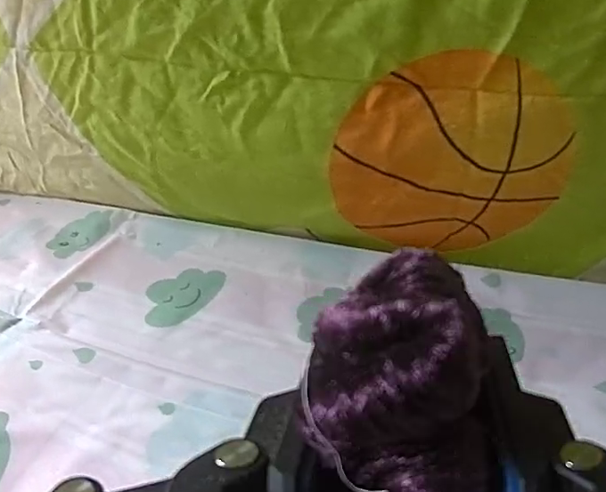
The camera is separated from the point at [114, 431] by 23.7 centimetres.
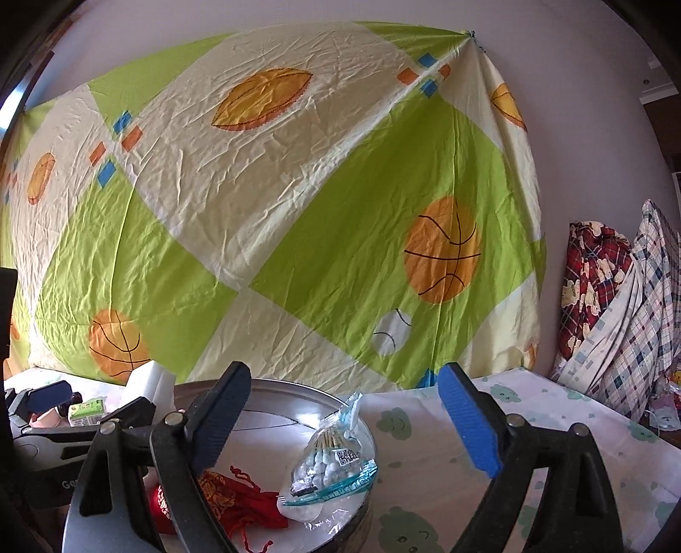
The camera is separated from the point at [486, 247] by 38.1 centimetres.
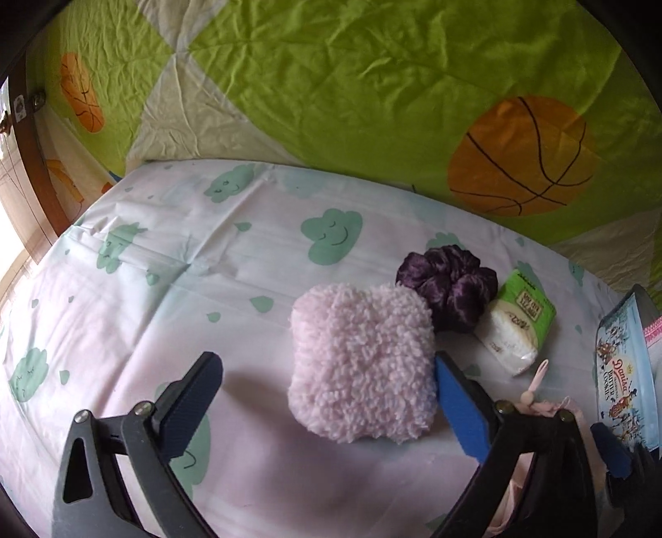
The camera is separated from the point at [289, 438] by 9.9 centimetres.
